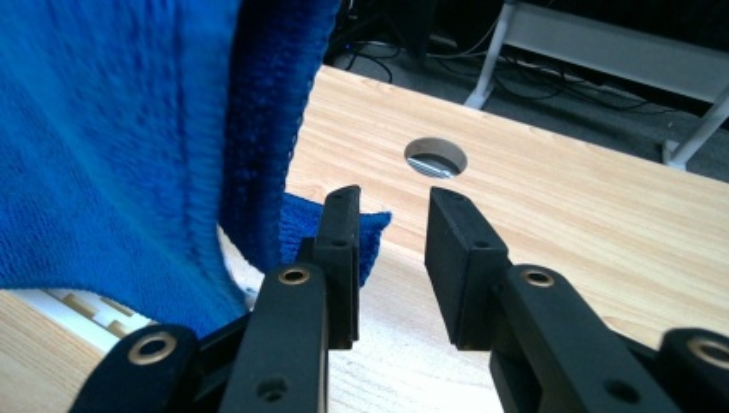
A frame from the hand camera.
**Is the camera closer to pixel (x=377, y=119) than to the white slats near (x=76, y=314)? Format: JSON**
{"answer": false}

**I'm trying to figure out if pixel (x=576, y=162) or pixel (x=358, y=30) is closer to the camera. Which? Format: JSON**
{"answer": "pixel (x=576, y=162)"}

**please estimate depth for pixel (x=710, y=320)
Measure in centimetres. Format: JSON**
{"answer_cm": 21.6}

